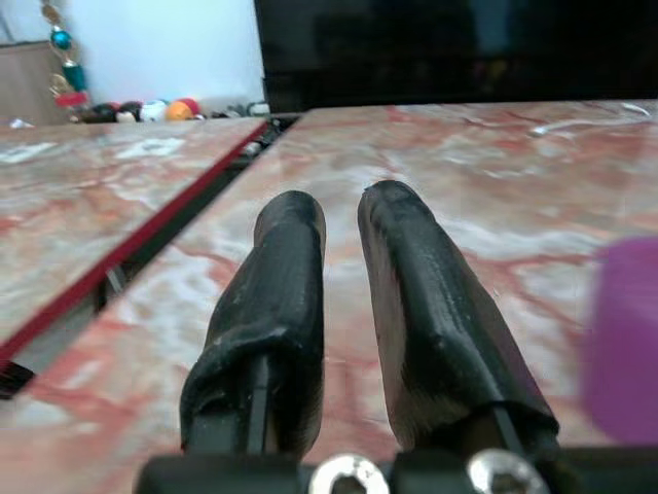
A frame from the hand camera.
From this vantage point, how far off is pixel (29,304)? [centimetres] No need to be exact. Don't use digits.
Thirty-six centimetres.
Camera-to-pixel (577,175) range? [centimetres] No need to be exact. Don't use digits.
Forty-seven centimetres.
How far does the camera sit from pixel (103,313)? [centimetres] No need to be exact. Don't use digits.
Thirty-two centimetres.
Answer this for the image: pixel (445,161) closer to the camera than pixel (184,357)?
No.
